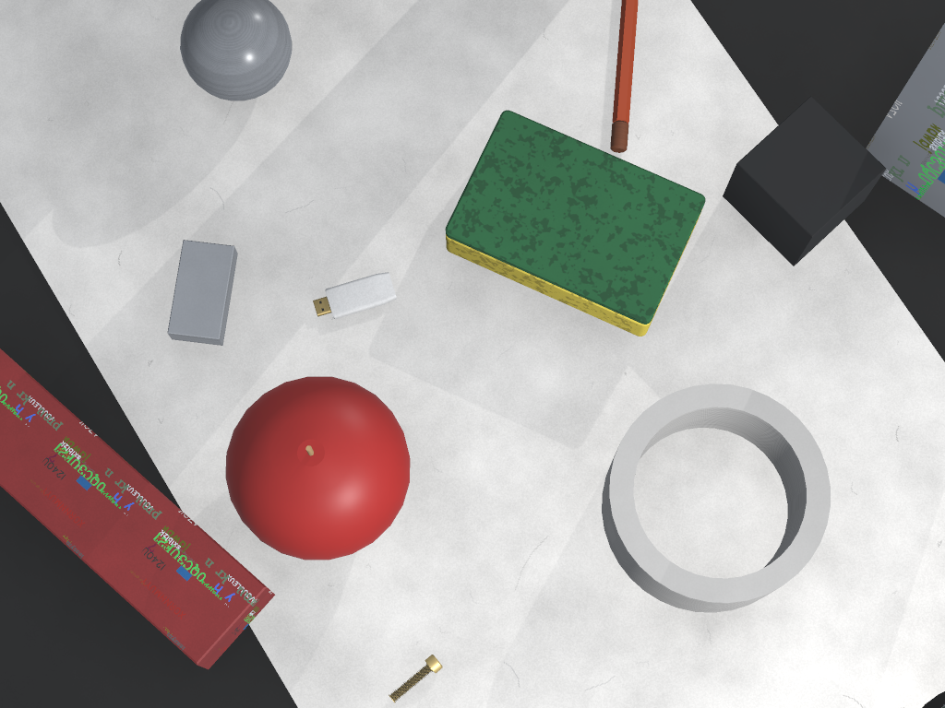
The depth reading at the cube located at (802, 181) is 81.3 cm.
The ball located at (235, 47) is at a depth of 82.6 cm.
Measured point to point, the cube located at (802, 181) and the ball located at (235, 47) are 26.9 cm apart.
